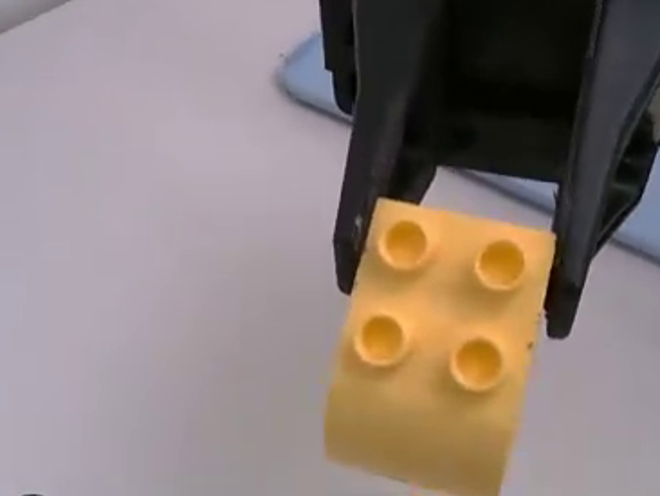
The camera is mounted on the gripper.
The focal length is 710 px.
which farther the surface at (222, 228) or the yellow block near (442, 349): the surface at (222, 228)
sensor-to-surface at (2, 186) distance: 41.6 cm
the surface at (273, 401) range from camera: 34.7 cm
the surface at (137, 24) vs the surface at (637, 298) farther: the surface at (137, 24)
